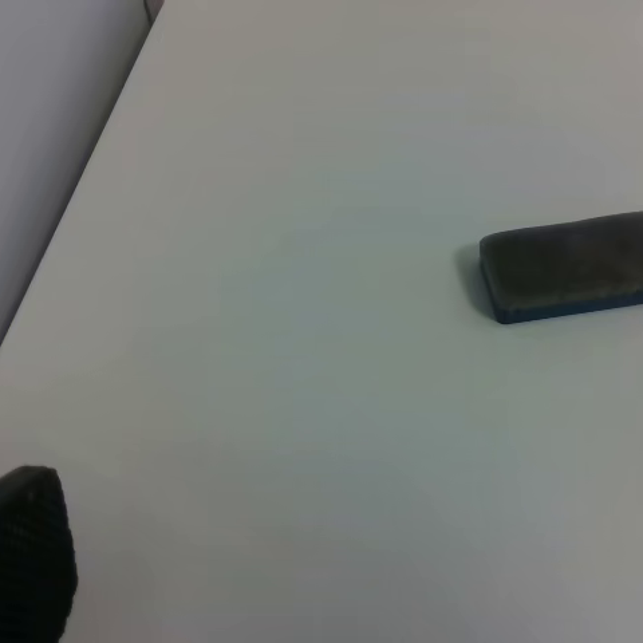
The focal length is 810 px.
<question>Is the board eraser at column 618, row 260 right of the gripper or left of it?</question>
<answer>right</answer>
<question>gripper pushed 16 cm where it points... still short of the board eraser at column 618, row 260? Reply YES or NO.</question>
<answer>YES</answer>
